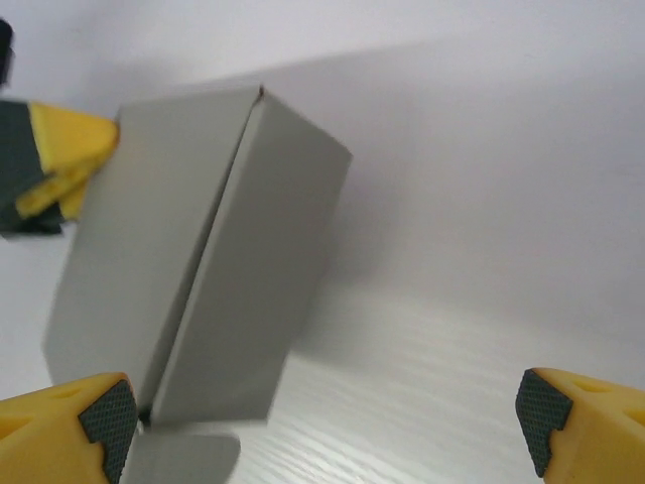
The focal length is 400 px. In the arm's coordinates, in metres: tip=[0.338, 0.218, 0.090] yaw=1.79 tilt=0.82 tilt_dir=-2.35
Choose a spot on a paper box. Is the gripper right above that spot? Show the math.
Paper box: pixel (203, 282)
Going straight down, the gripper lands at: (419, 365)
Gap right in the image ≈ -0.037 m
Gap up in the image ≈ 0.028 m
Image right, in the arm's axes = (cos(yaw), sin(yaw)) = (cos(1.79), sin(1.79)) = (-0.217, 0.976)
Image up, in the arm's axes = (-sin(yaw), cos(yaw)) = (-0.976, -0.217)
Move = gap right × image right + gap up × image up = -0.037 × (-0.217, 0.976) + 0.028 × (-0.976, -0.217) = (-0.019, -0.042) m
New position = tip + move = (0.338, 0.218) + (-0.019, -0.042) = (0.319, 0.176) m
Length of the move = √((-0.019)² + (-0.042)²) = 0.046 m
Lined up (within 0.02 m)? 0.046 ≥ 0.02, so no
